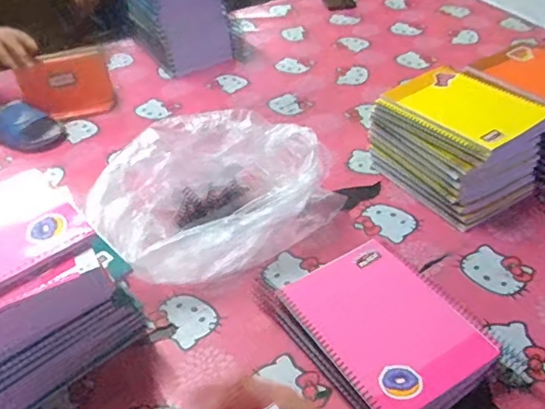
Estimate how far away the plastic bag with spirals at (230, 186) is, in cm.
73.2
